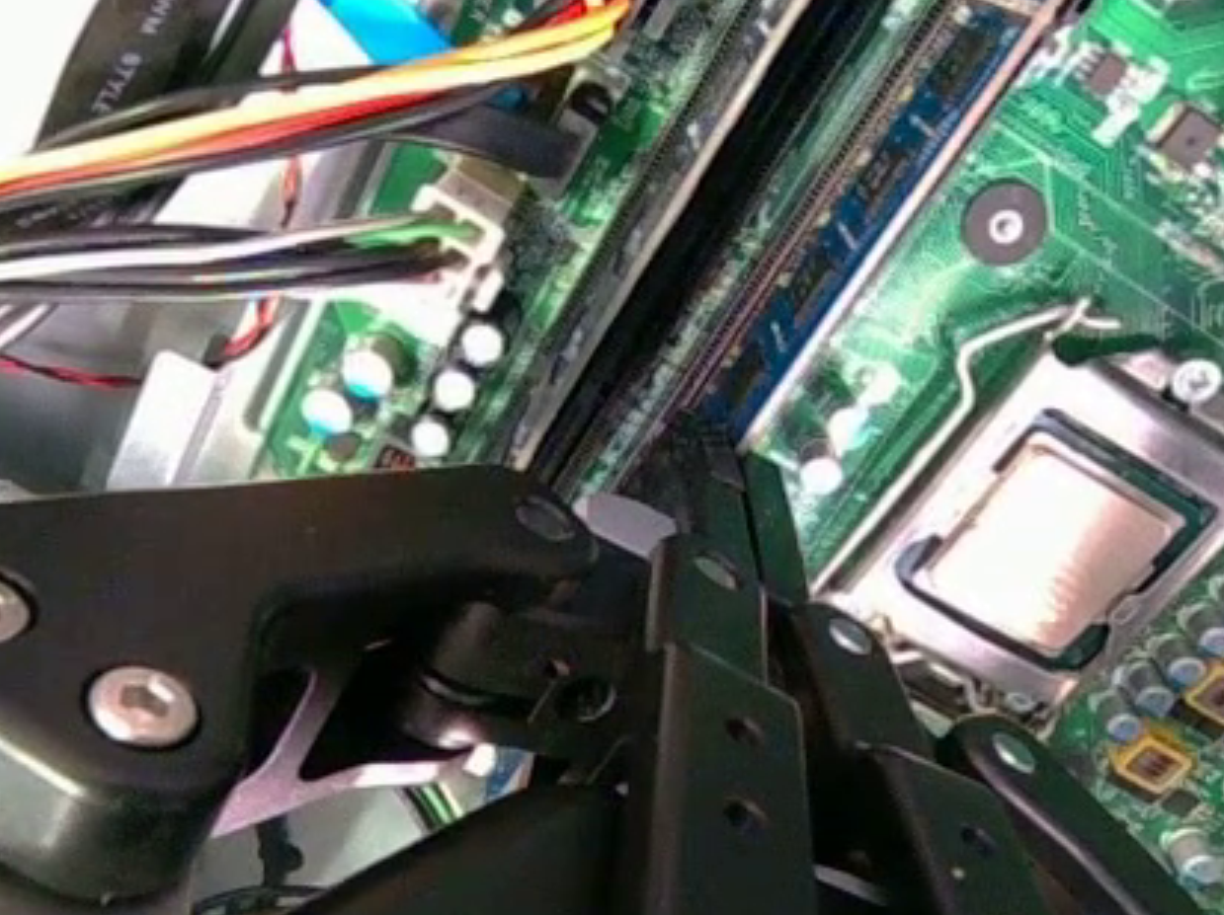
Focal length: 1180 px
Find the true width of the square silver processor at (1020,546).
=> Approximately 5.5 centimetres.
